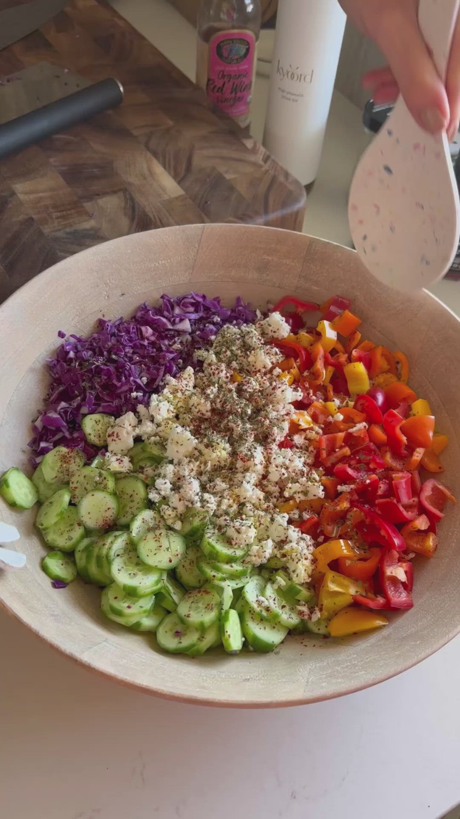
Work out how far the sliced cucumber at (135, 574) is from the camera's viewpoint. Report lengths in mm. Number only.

623

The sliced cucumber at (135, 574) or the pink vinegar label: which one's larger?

pink vinegar label

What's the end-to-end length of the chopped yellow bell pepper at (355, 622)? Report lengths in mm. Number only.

36

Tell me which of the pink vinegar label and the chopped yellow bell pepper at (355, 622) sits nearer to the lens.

chopped yellow bell pepper

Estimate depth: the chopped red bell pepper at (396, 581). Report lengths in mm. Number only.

643

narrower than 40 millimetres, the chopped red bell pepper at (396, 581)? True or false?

True.

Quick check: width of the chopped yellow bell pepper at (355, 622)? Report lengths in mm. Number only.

17

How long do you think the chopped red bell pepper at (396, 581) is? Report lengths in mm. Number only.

39

